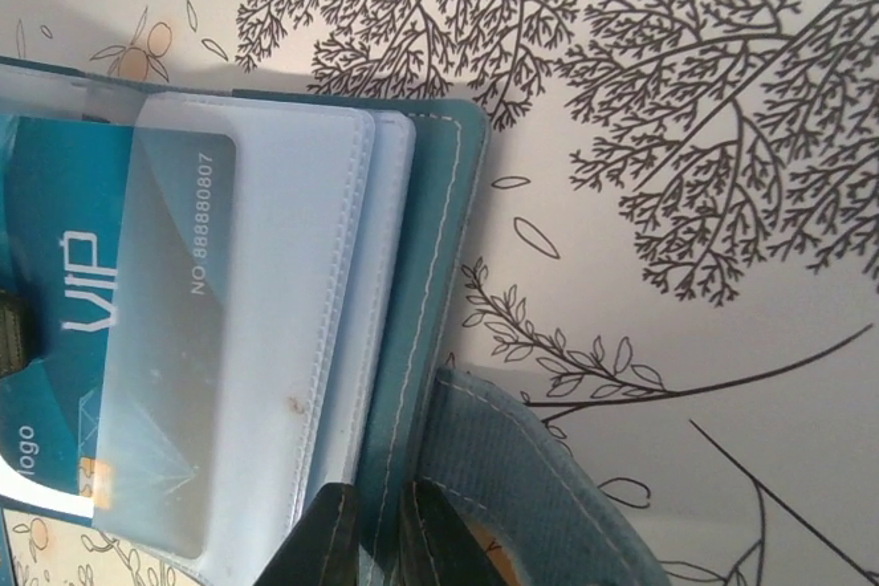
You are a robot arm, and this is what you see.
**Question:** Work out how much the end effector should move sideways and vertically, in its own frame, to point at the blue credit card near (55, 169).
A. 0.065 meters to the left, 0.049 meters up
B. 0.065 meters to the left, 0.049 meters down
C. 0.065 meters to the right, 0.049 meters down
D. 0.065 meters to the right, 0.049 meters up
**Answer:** A.

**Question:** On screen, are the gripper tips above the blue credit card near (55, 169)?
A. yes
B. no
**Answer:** B.

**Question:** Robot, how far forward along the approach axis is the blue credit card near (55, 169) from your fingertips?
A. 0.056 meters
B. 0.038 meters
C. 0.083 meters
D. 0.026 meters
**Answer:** B.

